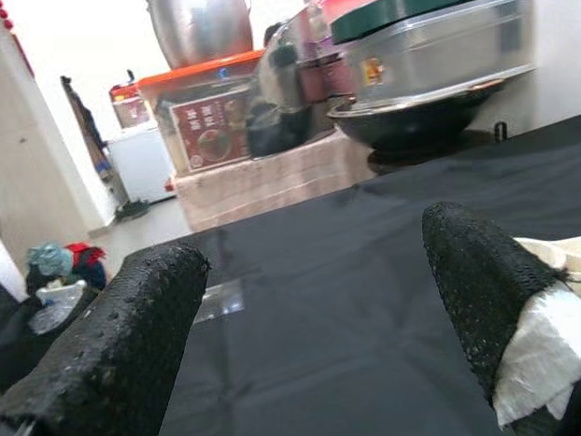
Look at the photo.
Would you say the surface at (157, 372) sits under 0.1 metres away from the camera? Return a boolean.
true
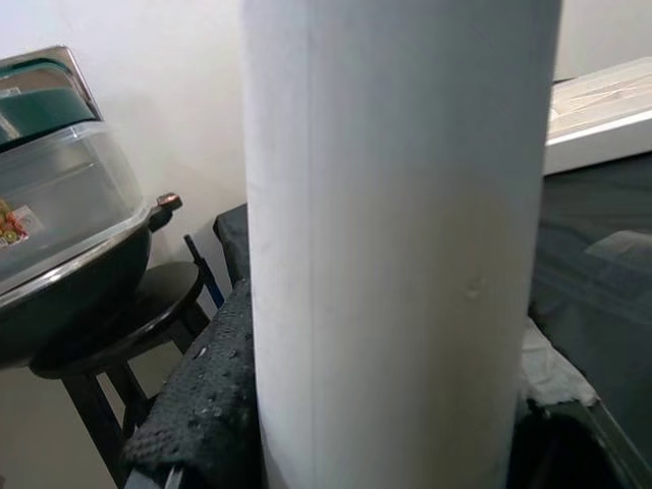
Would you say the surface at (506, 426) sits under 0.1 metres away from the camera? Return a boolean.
true
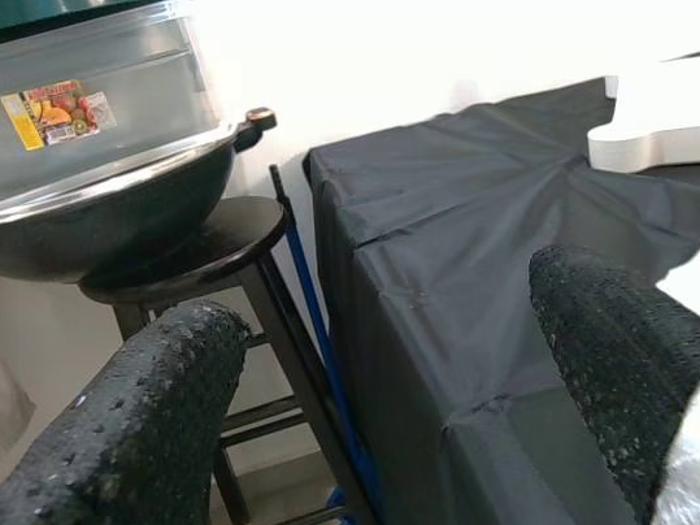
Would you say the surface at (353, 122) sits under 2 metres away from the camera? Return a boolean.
true
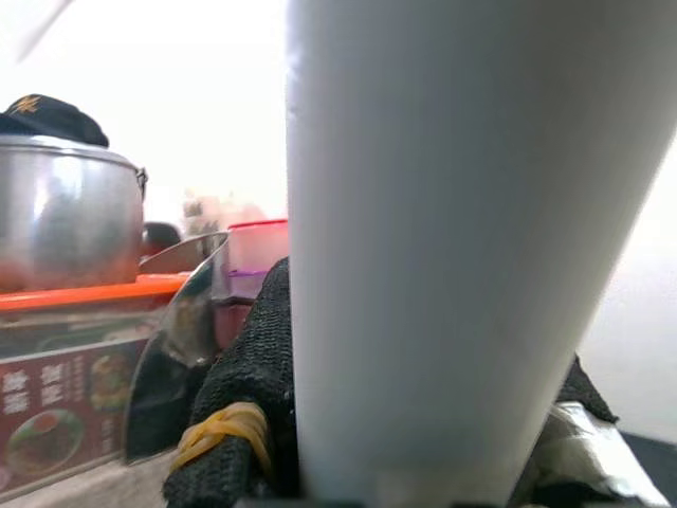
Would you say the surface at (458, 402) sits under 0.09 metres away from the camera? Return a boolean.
true
